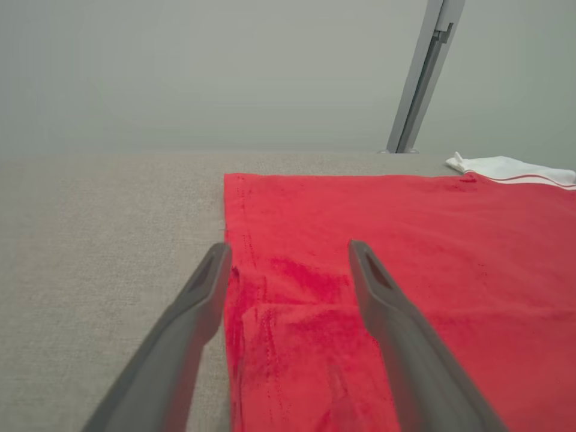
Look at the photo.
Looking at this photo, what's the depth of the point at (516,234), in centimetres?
25.0

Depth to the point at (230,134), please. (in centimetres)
63.8

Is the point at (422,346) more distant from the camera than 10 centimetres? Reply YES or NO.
NO

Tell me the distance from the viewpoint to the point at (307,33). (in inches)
21.2

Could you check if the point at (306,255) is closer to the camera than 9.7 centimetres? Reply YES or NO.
NO

